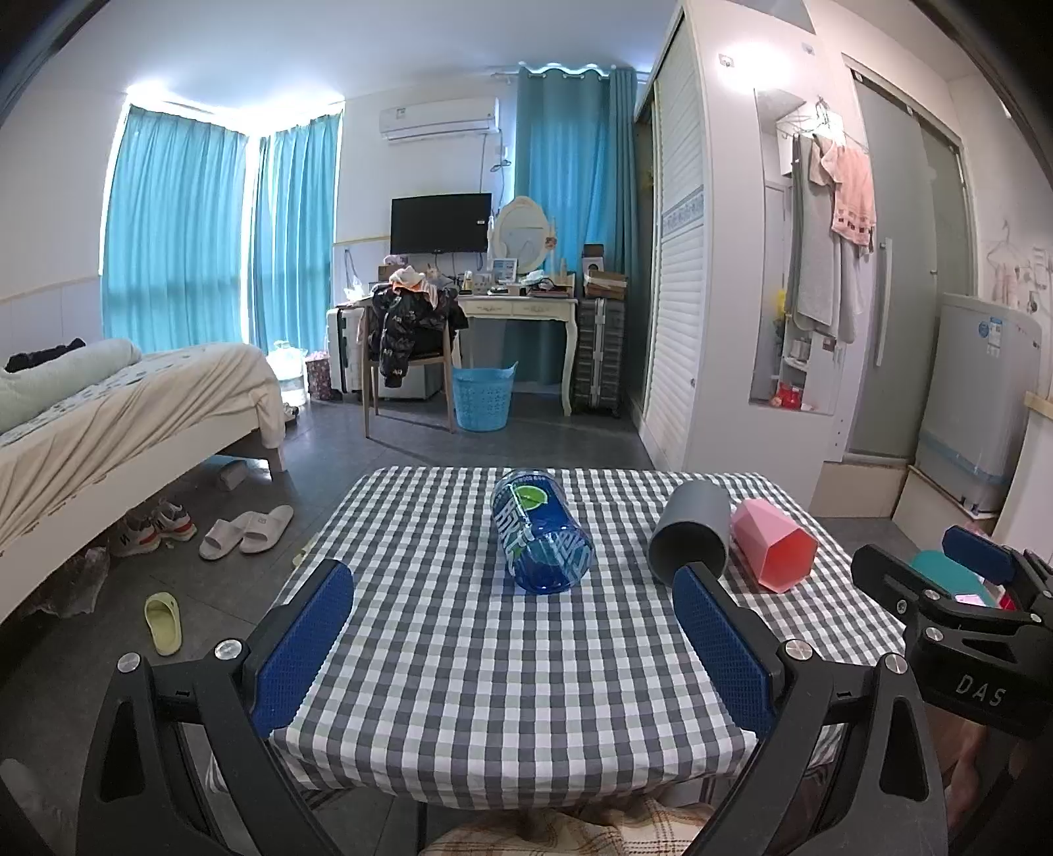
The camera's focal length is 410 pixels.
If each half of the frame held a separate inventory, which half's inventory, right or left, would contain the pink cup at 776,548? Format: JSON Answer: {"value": "right"}
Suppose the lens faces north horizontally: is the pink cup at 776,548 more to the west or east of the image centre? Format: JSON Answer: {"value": "east"}
